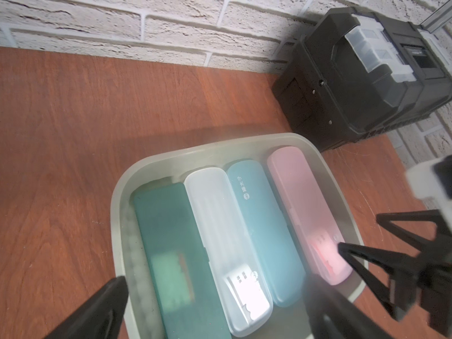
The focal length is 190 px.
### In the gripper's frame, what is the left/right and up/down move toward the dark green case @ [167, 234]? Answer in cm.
Go 6 centimeters left and 9 centimeters down.

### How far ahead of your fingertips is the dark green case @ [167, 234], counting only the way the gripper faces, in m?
Looks like 0.12 meters.

